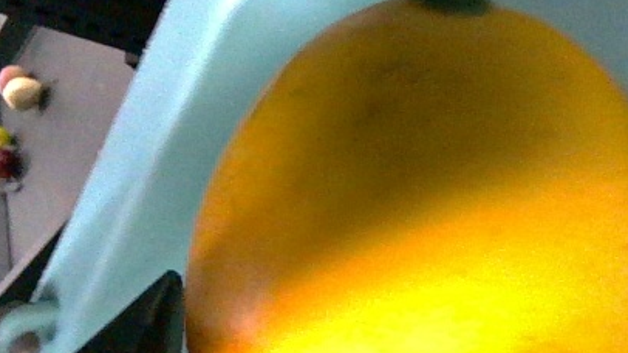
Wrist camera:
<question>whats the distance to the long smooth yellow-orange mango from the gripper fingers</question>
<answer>That's about 3.8cm.</answer>
